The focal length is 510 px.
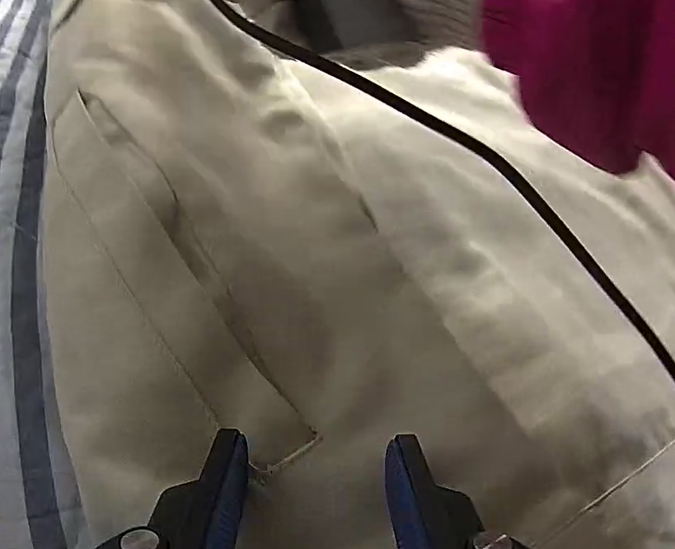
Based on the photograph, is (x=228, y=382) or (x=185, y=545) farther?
(x=228, y=382)

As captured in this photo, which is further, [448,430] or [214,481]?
[448,430]

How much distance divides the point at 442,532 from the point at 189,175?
136 mm

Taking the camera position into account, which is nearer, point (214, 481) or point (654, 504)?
point (214, 481)

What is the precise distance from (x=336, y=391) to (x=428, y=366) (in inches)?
1.36

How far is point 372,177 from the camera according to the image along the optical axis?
215 mm

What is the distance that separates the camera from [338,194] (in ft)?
0.645

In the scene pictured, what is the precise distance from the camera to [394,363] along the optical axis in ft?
0.518

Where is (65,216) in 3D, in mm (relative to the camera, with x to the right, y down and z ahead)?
(-87, -21, 148)

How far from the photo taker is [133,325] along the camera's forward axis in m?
0.131

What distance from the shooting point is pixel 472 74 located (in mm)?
361

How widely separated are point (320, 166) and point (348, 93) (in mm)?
77

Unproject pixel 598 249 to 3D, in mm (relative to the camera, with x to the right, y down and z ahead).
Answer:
(143, -16, 254)

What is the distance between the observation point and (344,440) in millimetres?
136

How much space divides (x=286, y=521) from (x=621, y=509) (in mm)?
120

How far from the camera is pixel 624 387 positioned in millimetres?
189

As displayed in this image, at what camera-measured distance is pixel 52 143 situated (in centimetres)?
16.8

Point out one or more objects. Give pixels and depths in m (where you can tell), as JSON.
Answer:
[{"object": "black cable", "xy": [552, 216]}, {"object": "cream jacket", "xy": [394, 227], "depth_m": 0.200}]
